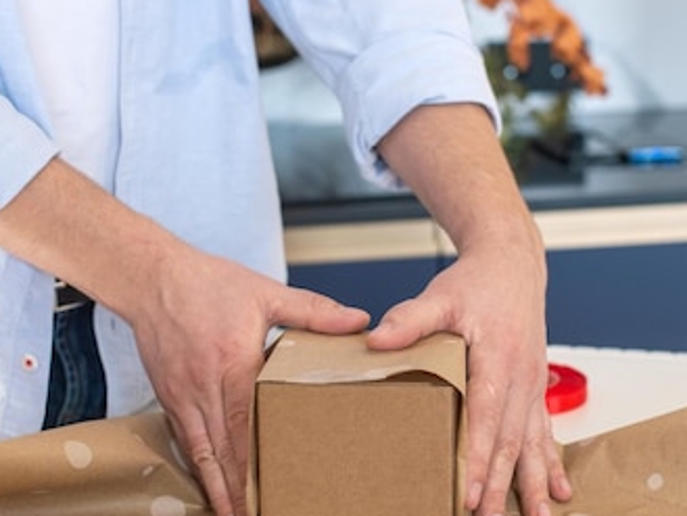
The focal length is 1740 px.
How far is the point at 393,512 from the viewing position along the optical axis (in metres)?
0.91

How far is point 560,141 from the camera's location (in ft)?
7.01

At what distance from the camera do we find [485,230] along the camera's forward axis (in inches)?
43.1

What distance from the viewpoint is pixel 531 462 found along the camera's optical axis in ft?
3.21

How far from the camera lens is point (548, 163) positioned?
2052 mm

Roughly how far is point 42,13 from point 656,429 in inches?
18.9

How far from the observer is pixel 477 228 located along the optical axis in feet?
3.61

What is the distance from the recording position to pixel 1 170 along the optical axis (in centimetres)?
101

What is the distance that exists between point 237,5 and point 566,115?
43.1 inches

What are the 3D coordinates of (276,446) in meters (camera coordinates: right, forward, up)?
(-0.03, 0.90, -0.10)

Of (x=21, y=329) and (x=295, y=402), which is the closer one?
(x=295, y=402)

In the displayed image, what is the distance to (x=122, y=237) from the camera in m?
1.01

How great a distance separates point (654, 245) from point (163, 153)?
0.84m

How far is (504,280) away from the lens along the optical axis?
1039 millimetres

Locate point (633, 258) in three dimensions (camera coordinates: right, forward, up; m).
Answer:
(0.32, 1.89, 0.00)

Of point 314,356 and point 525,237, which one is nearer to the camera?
point 314,356

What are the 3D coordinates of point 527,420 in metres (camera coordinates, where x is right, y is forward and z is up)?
(0.10, 0.99, -0.09)

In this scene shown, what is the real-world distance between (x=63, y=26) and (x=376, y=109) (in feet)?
0.72

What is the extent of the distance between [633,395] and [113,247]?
43 centimetres

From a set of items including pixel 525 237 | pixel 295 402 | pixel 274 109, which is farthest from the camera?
pixel 274 109

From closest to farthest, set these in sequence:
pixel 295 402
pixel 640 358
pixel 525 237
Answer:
pixel 295 402 < pixel 525 237 < pixel 640 358

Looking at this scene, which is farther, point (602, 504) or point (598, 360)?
point (598, 360)

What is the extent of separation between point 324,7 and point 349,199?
609 mm
